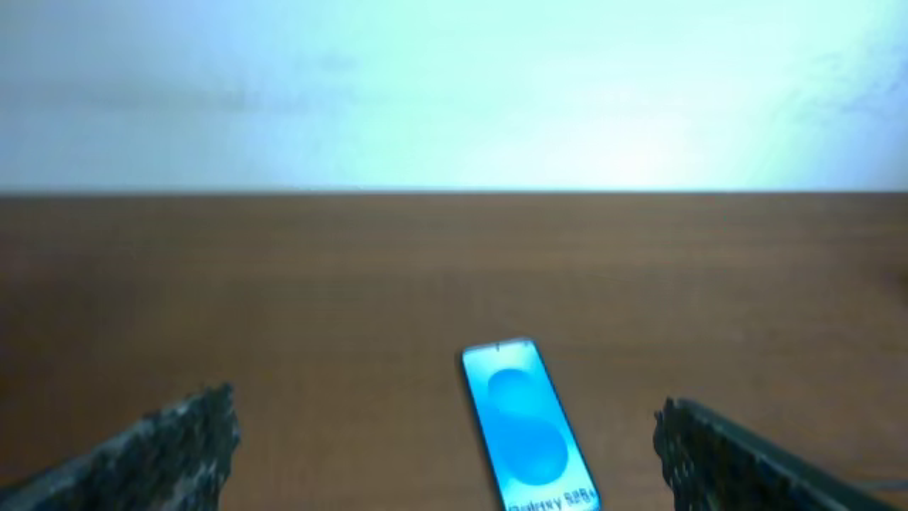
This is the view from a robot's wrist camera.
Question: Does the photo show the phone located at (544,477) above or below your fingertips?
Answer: Below

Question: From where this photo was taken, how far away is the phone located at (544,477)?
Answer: Approx. 0.356 metres

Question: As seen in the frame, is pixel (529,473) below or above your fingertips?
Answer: Below

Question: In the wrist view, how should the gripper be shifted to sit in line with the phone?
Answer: Right: 0.069 metres, then down: 0.239 metres

